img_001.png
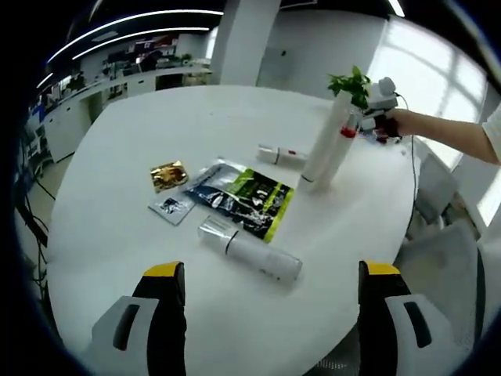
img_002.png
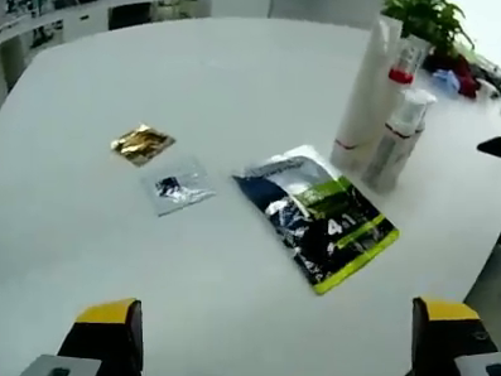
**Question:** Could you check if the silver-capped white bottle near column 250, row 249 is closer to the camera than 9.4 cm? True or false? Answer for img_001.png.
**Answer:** False.

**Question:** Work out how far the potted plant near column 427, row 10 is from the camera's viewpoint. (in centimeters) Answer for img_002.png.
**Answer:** 68.0 cm.

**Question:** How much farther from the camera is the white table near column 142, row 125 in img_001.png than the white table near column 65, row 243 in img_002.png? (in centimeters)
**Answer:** 15.2 cm.

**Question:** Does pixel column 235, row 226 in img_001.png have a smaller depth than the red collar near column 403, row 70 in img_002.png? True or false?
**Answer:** True.

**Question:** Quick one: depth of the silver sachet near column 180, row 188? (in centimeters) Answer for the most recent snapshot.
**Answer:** 26.7 cm.

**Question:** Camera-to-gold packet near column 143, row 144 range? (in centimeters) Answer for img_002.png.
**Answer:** 31.3 cm.

